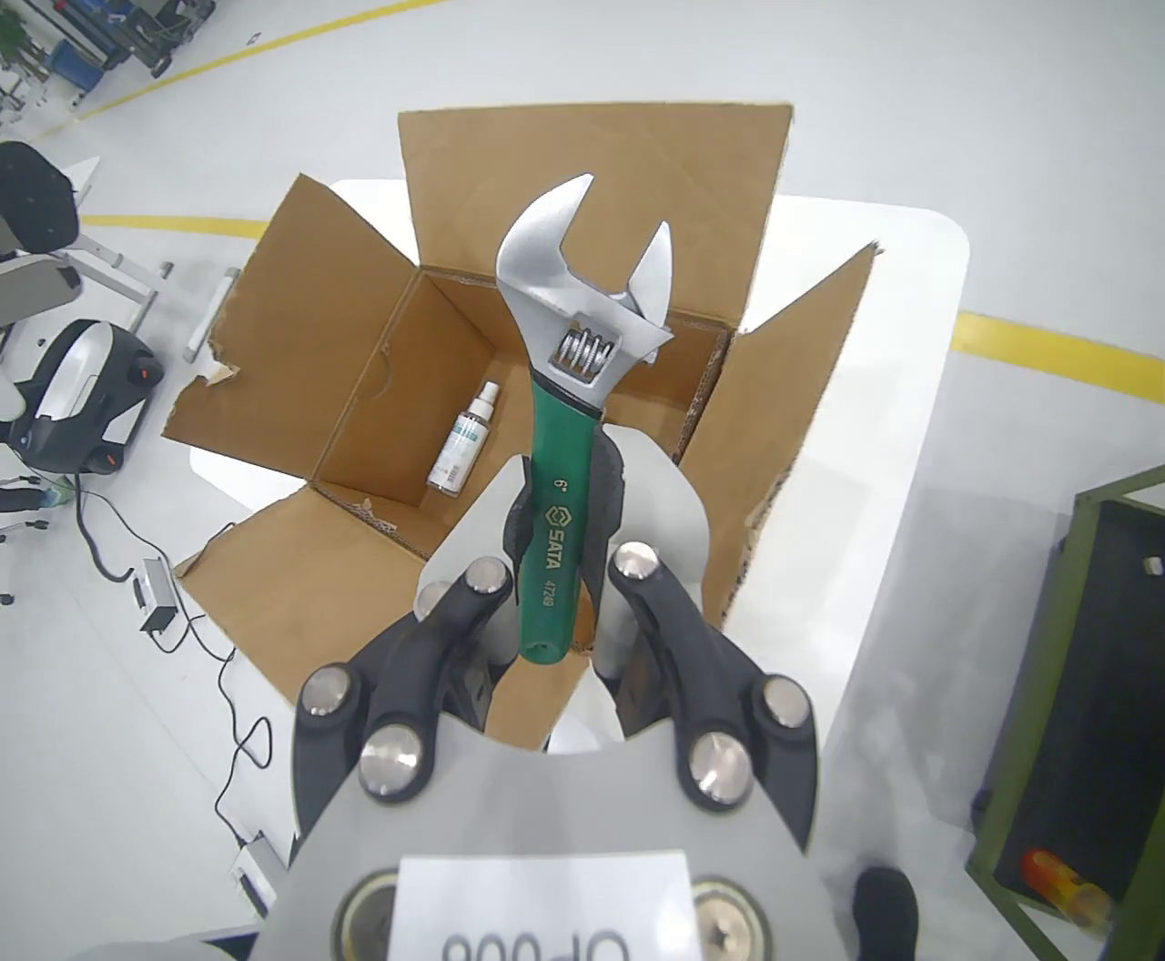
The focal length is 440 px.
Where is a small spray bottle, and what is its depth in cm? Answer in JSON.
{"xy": [466, 439], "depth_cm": 49.4}
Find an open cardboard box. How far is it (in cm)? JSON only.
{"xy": [584, 155], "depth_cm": 28.4}
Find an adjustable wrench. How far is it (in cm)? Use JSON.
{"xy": [569, 428], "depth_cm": 11.7}
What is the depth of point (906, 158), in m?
1.010
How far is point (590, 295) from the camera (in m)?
0.106
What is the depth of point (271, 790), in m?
1.202
